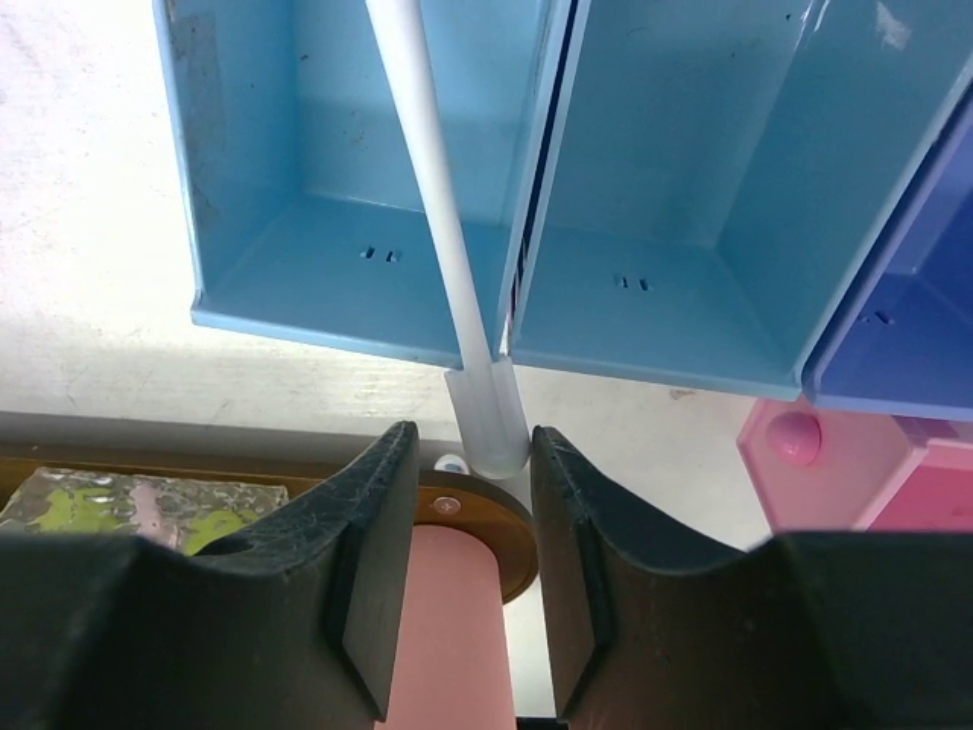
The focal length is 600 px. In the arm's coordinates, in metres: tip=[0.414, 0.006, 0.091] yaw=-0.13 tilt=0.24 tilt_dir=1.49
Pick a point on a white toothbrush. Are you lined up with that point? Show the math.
White toothbrush: at (484, 394)
Going straight down, the gripper lands at: (471, 438)
Error right in the image: about 0.003 m
Error up in the image: about 0.017 m
Image right, in the arm's axes = (cos(yaw), sin(yaw)) = (cos(-0.13), sin(-0.13)) = (0.992, -0.130)
Image up, in the arm's axes = (-sin(yaw), cos(yaw)) = (0.130, 0.992)
Move = error right * image right + error up * image up = 0.003 * (0.992, -0.130) + 0.017 * (0.130, 0.992) = (0.005, 0.016) m
Target = tip + move = (0.414, 0.006) + (0.005, 0.016) = (0.419, 0.022) m
Length of the move = sqrt(0.005^2 + 0.016^2) = 0.017 m
Lined up (within 0.02 m)? 0.017 < 0.02, so yes
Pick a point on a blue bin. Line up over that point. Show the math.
Blue bin: at (893, 353)
Going straight down, the gripper lands at: (471, 438)
Error right in the image: about 0.118 m
Error up in the image: about 0.007 m
Image right, in the arm's axes = (cos(yaw), sin(yaw)) = (cos(-0.13), sin(-0.13)) = (0.992, -0.130)
Image up, in the arm's axes = (-sin(yaw), cos(yaw)) = (0.130, 0.992)
Move = error right * image right + error up * image up = 0.118 * (0.992, -0.130) + 0.007 * (0.130, 0.992) = (0.118, -0.008) m
Target = tip + move = (0.414, 0.006) + (0.118, -0.008) = (0.532, -0.002) m
Length of the move = sqrt(0.118^2 + (-0.008)^2) = 0.118 m
Already lined up (within 0.02 m)? 0.118 >= 0.02, so no
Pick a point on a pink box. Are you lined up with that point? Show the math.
Pink box: at (829, 470)
Going straight down, the gripper lands at: (471, 438)
Error right in the image: about 0.118 m
Error up in the image: about -0.042 m
Image right, in the arm's axes = (cos(yaw), sin(yaw)) = (cos(-0.13), sin(-0.13)) = (0.992, -0.130)
Image up, in the arm's axes = (-sin(yaw), cos(yaw)) = (0.130, 0.992)
Move = error right * image right + error up * image up = 0.118 * (0.992, -0.130) + (-0.042) * (0.130, 0.992) = (0.112, -0.057) m
Target = tip + move = (0.414, 0.006) + (0.112, -0.057) = (0.526, -0.051) m
Length of the move = sqrt(0.112^2 + (-0.057)^2) = 0.126 m
Lined up (within 0.02 m)? 0.126 >= 0.02, so no
